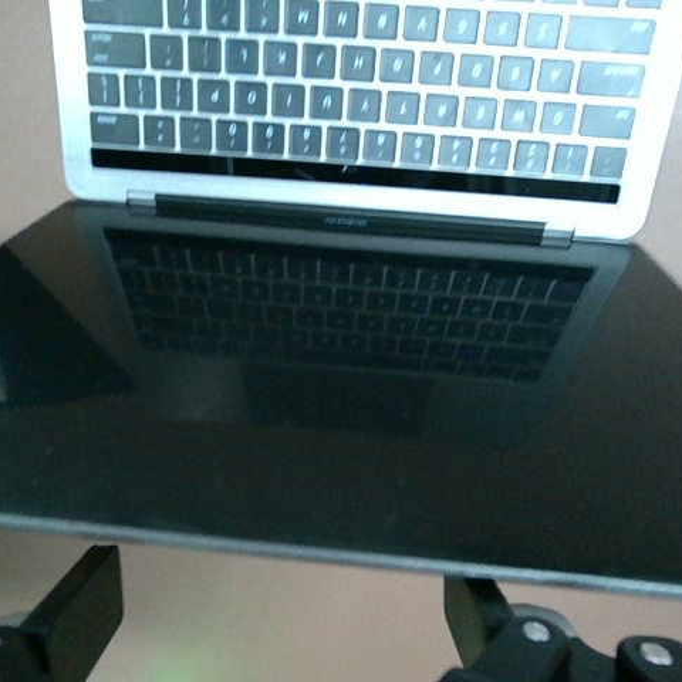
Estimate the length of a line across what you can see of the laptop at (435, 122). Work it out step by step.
Real size ≈ 30.2 cm
Edge pixels: (61, 122), (668, 122)
Size in the image = 668 − 61 = 607 px
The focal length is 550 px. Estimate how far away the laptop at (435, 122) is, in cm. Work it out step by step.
Distance from the camera = focal length × real size ÷ size in the image = 550 × 30.2 ÷ 607 = 27.4 cm
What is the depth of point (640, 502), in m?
0.132
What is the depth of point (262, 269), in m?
0.238
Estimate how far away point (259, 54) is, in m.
0.266
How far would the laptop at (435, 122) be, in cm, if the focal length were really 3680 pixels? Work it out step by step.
Distance from the camera = focal length × real size ÷ size in the image = 3680 × 30.2 ÷ 607 = 183.1 cm
